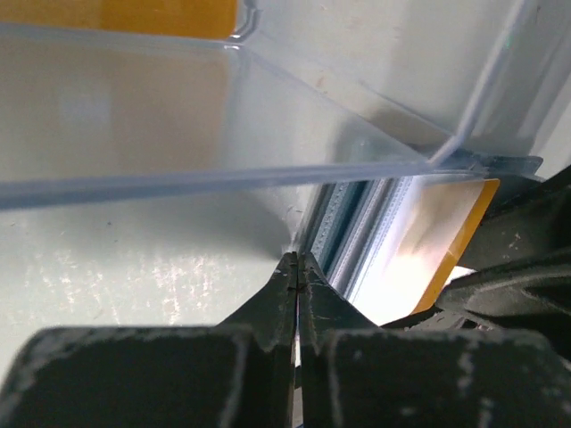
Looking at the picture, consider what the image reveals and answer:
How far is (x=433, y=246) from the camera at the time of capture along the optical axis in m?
0.179

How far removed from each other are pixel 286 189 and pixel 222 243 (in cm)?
2.8

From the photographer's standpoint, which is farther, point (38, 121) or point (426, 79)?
point (426, 79)

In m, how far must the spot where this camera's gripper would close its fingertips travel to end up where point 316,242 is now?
0.011

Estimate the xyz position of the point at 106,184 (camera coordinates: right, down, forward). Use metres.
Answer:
(-0.043, -0.007, 0.094)

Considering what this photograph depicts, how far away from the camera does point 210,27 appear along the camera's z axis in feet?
0.270

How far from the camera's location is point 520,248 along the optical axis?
19.1 centimetres

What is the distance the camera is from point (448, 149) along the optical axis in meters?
0.166

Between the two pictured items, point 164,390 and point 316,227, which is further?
point 316,227

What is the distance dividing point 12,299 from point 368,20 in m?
0.123

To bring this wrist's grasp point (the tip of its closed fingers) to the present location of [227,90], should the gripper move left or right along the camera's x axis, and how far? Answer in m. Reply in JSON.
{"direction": "left", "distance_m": 0.020}

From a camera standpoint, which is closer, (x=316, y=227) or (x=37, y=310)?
(x=37, y=310)

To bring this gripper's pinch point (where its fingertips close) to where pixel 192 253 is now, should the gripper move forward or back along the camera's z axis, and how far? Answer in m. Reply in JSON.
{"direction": "back", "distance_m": 0.024}

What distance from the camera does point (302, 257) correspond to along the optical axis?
13.9cm

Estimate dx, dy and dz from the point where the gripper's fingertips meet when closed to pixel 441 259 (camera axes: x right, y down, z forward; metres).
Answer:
(0.073, 0.004, 0.039)

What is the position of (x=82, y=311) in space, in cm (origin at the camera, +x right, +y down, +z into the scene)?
(-6.0, 2.9, 11.5)

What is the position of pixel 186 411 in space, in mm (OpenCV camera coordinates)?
(-8, 16, 30)

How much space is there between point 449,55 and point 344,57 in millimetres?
49

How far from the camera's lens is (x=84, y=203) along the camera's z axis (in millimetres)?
97

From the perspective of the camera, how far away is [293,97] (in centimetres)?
11.1

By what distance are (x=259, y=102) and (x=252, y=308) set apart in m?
0.055

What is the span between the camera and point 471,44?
0.458 ft

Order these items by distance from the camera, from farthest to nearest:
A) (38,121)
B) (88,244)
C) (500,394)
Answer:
(88,244), (38,121), (500,394)

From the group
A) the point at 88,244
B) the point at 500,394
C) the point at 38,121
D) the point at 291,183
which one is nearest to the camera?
the point at 500,394

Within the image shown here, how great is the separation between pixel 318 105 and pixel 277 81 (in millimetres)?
18

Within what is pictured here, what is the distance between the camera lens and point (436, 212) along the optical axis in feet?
0.542
